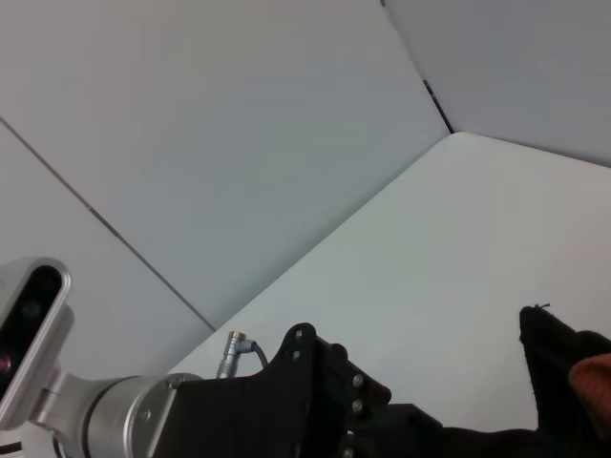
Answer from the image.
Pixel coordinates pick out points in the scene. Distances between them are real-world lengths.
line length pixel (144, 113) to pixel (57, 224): 14.9 cm
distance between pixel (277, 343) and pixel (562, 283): 29.5 cm
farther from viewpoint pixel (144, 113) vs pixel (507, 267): pixel (144, 113)
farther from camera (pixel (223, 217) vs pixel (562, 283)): pixel (223, 217)
